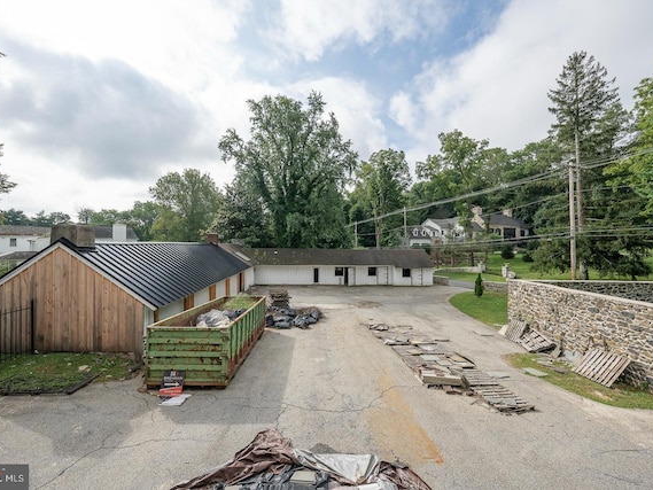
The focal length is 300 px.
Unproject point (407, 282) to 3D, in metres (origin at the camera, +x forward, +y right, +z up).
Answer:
(32.69, 8.60, -3.99)

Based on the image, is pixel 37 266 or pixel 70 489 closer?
pixel 70 489

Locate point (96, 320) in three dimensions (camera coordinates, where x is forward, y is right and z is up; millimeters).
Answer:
(9603, -7422, -2435)

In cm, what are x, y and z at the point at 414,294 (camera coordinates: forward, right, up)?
(2708, 772, -431)

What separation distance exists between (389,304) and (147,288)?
16159 millimetres

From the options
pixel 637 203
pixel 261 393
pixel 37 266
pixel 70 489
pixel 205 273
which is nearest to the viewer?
pixel 70 489

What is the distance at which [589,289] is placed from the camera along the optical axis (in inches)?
598

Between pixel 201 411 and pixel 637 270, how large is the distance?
31.1 m

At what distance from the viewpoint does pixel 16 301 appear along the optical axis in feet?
31.6

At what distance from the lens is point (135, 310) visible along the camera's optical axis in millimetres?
9500

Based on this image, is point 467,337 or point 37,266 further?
point 467,337

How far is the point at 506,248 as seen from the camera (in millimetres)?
48433

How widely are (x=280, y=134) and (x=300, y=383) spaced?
106ft

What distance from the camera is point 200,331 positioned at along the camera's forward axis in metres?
8.22

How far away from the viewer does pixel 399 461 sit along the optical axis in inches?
208

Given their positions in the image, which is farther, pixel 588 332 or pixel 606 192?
pixel 606 192

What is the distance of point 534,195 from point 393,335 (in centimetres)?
5747

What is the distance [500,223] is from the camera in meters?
57.4

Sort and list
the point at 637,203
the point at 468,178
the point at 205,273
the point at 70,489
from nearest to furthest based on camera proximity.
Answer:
the point at 70,489
the point at 205,273
the point at 637,203
the point at 468,178

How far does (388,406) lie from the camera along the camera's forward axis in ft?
24.3

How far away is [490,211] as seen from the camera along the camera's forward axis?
6142 centimetres

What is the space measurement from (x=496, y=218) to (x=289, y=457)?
6285 cm

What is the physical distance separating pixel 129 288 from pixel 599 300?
608 inches
